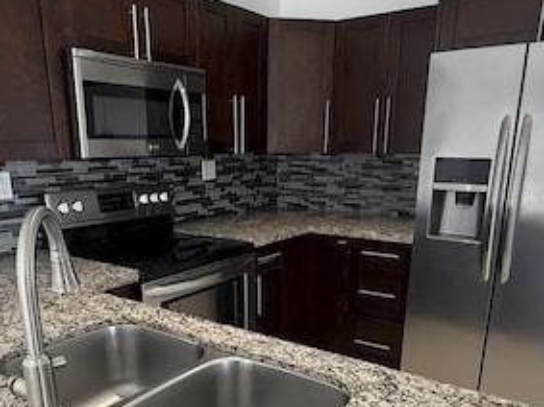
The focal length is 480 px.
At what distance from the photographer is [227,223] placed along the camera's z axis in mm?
2972

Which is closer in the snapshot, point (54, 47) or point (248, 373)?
point (248, 373)

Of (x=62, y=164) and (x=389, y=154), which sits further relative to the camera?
(x=389, y=154)

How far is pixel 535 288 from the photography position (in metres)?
2.11

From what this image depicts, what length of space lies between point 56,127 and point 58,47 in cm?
30

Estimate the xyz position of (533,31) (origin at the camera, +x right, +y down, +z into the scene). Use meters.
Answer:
(1.14, -0.72, 2.32)

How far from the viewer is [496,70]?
215 centimetres

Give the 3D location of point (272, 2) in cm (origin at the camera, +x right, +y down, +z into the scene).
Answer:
(-1, -131, 358)

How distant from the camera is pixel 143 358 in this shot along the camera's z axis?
1275mm

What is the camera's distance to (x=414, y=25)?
9.26ft

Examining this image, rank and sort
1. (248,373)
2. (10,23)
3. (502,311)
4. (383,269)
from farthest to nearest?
(383,269), (502,311), (10,23), (248,373)

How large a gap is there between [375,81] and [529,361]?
172 centimetres

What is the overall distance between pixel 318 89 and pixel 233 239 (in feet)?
3.82

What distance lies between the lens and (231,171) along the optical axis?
329 centimetres

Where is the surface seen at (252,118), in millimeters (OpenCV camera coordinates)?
(-119, -459, 2937)

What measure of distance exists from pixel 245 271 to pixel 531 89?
1433mm

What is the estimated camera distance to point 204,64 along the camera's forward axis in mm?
2574

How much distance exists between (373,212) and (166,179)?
1366 millimetres

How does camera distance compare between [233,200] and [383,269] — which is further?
[233,200]

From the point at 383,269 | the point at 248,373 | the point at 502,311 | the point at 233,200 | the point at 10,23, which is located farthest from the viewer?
the point at 233,200

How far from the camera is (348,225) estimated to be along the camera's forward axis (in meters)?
2.90

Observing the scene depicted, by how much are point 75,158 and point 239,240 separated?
2.74ft

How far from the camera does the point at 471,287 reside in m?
2.24
